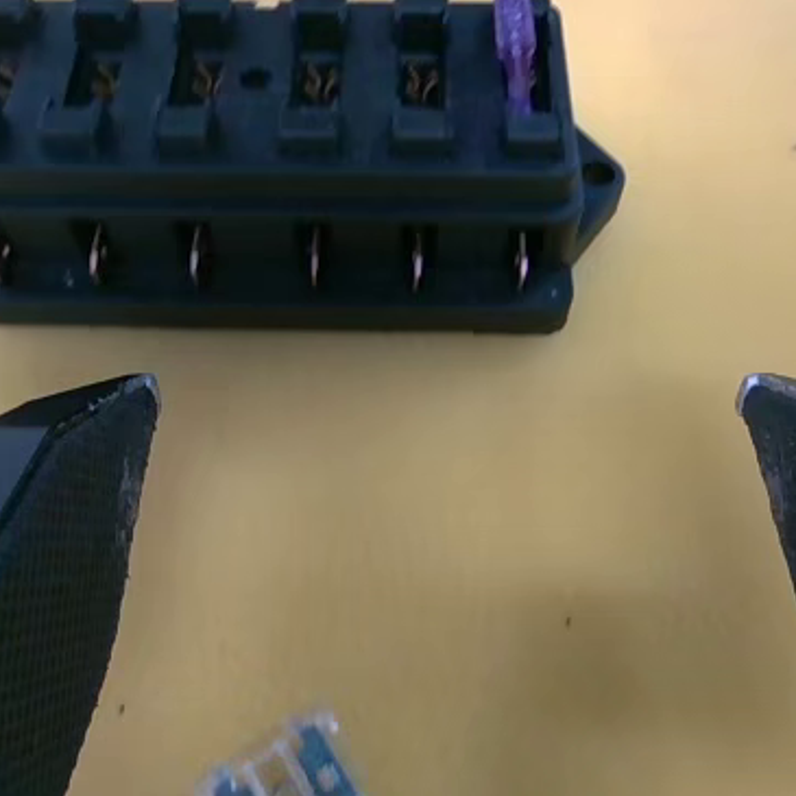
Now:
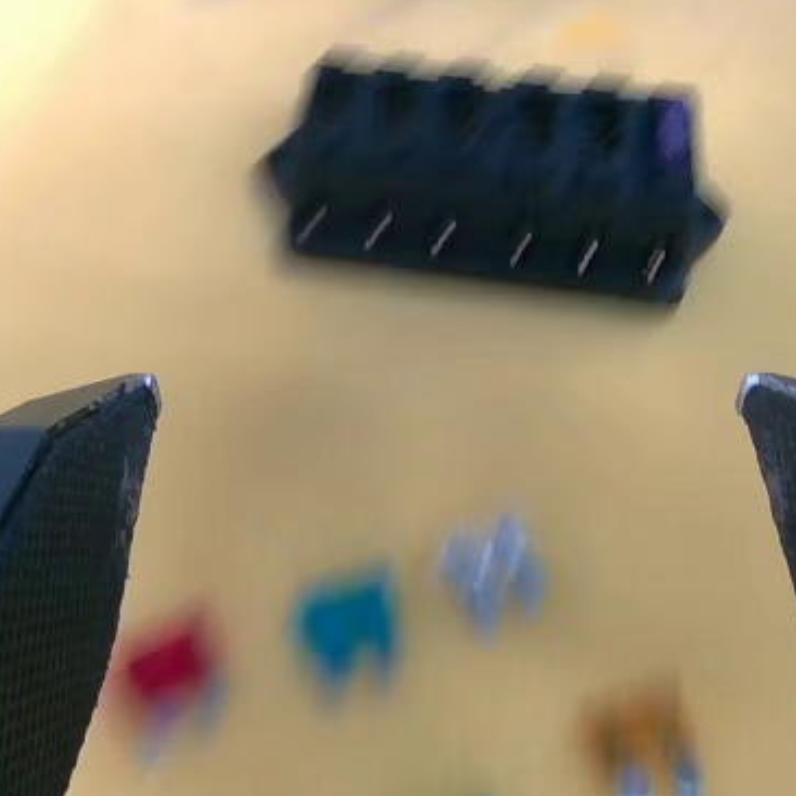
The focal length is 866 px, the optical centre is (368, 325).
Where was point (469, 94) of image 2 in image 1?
[224, 17]
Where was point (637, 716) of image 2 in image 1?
out of view
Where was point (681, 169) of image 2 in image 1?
[545, 105]
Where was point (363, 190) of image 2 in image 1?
[60, 193]
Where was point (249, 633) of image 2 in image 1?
out of view
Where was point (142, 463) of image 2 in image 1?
on the gripper
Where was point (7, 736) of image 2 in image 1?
on the gripper
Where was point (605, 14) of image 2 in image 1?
out of view
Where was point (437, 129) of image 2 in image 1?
[171, 83]
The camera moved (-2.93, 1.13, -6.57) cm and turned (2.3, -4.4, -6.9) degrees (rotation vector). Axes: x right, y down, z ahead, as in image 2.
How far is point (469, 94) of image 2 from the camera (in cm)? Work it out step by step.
In image 1: (224, 17)
Lens distortion: small
With the camera's turn undone = (224, 17) rotated by (-2.3, 4.4, 6.9) degrees = (328, 47)
Disparity in x = 328 - 469 = -141 px
Pixels from centre = 328 - 368 = -40 px
Depth = (focal length * move right - pixels from centre * move ahead) / disparity = (866 * (-2.93) - (-40) * (-6.57)) / (-141) = (-2537.38 - 262.8) / (-141) = -2800.18 / (-141) = 19.9 cm
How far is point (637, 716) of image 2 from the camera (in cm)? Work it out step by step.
In image 1: out of view, so can't triangulate
Depth by eye: about 14.4 cm
